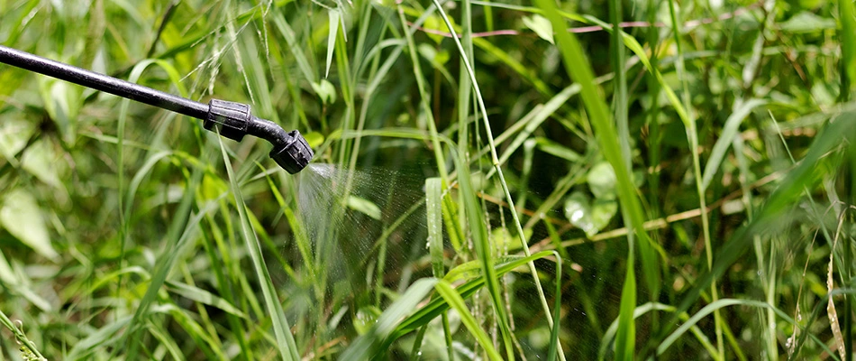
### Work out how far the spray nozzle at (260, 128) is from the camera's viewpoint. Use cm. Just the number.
72.9

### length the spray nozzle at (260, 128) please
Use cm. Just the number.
8.3

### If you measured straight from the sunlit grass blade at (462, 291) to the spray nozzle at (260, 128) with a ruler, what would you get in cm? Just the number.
19.4

